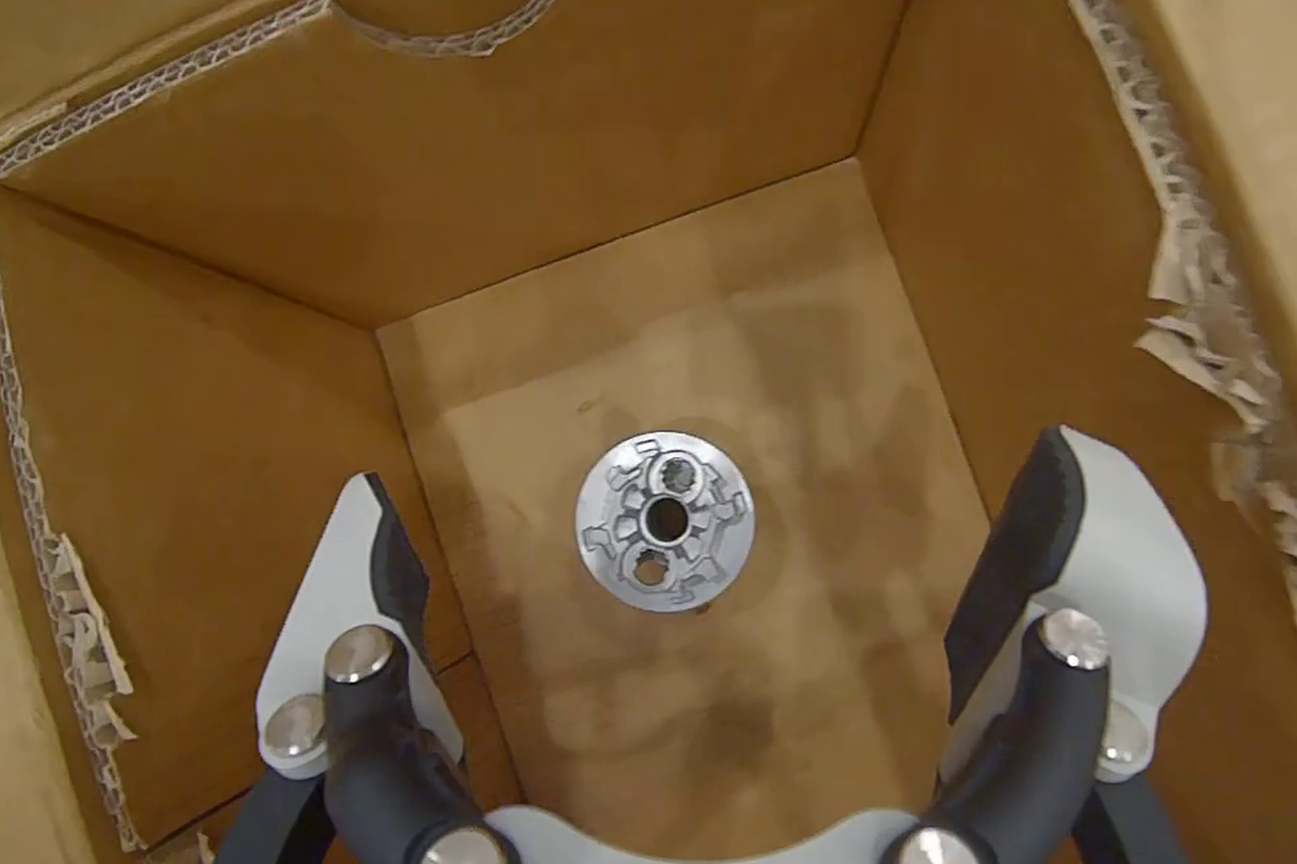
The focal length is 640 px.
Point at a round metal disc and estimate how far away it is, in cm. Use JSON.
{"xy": [663, 520], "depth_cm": 21.0}
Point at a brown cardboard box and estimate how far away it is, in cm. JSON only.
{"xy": [787, 134], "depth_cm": 23.2}
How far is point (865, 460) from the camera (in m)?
0.26
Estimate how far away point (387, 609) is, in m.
0.09
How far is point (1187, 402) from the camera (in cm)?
12.6
